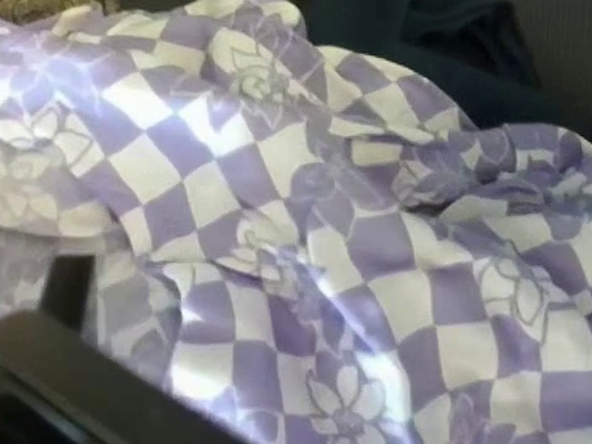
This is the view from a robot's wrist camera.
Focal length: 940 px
<question>Depth reading at the point at (470,422)? Measure in cm. Say it as you would aloud.</question>
<answer>Twenty-four centimetres.</answer>
<question>Which one is deeper in the image, the point at (32,359) or the point at (312,57)?</question>
<answer>The point at (312,57).</answer>
<question>So how far away from us is the point at (67,50) in this picture? Measure in cm. Say it as you would aloud.</question>
<answer>Twenty-three centimetres.</answer>
<question>the camera and the point at (391,431) more than 10 centimetres apart?</question>
<answer>Yes.</answer>
<question>I'd like to know the distance between the point at (391,431) and the point at (76,63). Measure in cm. Say it as you would aloud.</question>
<answer>Twelve centimetres.</answer>
<question>At what distance from the camera does the point at (76,63) appear? Measure in cm. Say it as you would aloud.</question>
<answer>Twenty-three centimetres.</answer>
<question>How far apart are the point at (312,57) and the point at (67,50) in real space, point to point? Measure in cm. Say it as you would aloud.</question>
<answer>Six centimetres.</answer>
